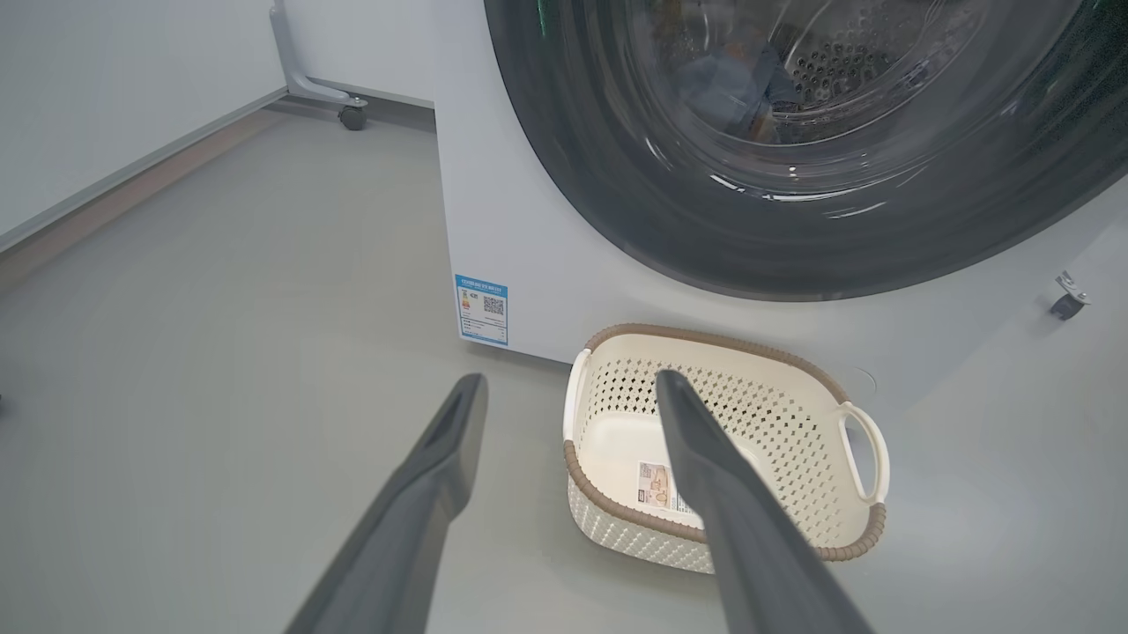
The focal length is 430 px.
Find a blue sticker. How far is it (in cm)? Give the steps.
Position in the image: (481, 310)
Edge pixels: (458, 310), (506, 309)
Span in the image = sqrt((506 - 458)^2 + (310 - 309)^2) = 48 px
Physical span ≈ 6.1 cm
Depth = focal length * physical span / span in the image = 430 * 6.1 / 48 = 54.6 cm
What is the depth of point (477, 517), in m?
0.432
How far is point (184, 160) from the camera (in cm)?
78.4
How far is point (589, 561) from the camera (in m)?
0.420
